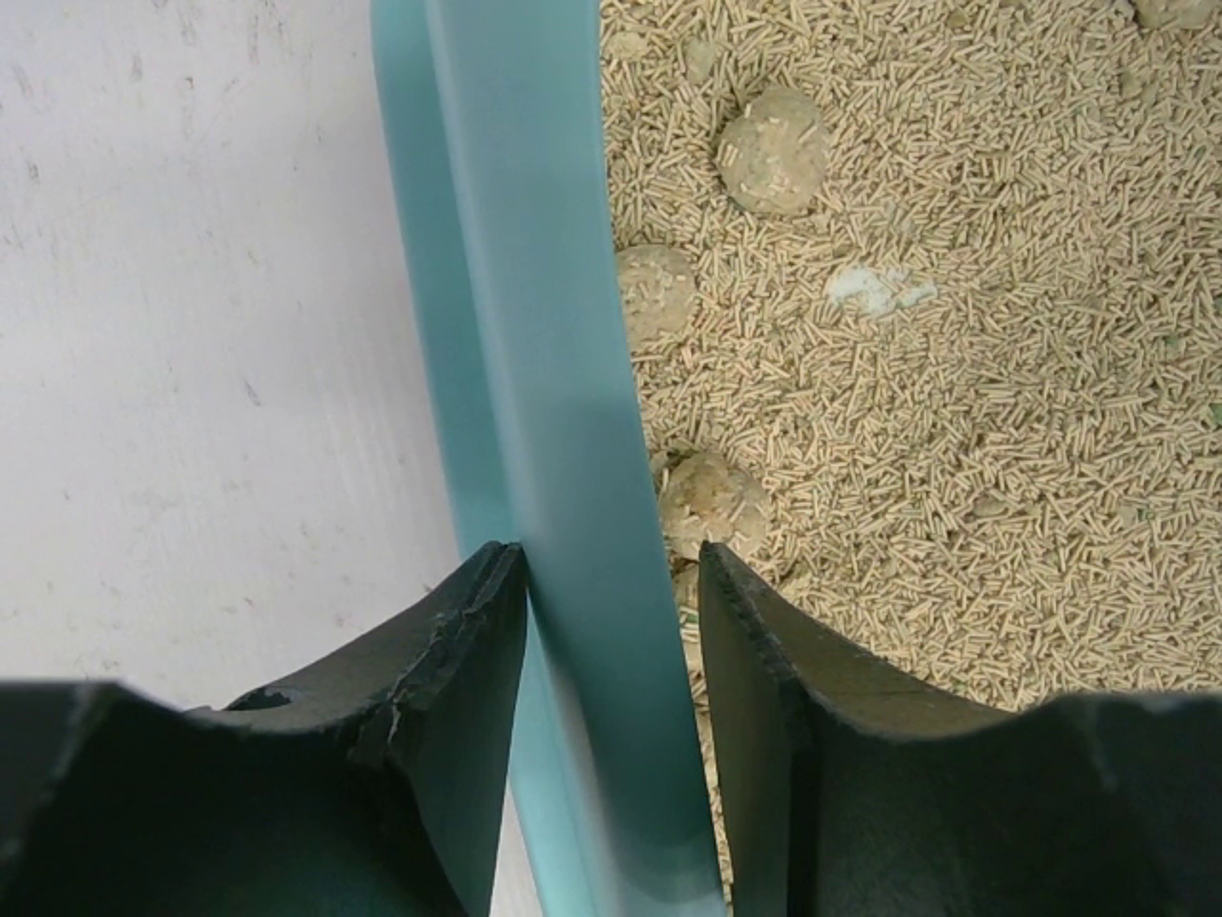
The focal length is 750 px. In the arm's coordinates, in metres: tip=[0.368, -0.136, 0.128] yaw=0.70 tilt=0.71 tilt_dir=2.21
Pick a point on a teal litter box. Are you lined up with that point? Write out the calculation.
Teal litter box: pixel (485, 85)
Spot straight below the gripper: (612, 556)
Error right in the image ≈ -0.017 m
Error up in the image ≈ 0.073 m
Image right, in the arm's axes = (cos(yaw), sin(yaw)) = (cos(0.70), sin(0.70)) = (0.765, 0.644)
Image up, in the arm's axes = (-sin(yaw), cos(yaw)) = (-0.644, 0.765)
Move = error right * image right + error up * image up = -0.017 * (0.765, 0.644) + 0.073 * (-0.644, 0.765) = (-0.060, 0.045) m
Goal = tip + move = (0.368, -0.136) + (-0.060, 0.045) = (0.308, -0.091) m
Length of the move = sqrt((-0.060)^2 + 0.045^2) = 0.075 m
Lined up (within 0.02 m)? 0.075 >= 0.02, so no
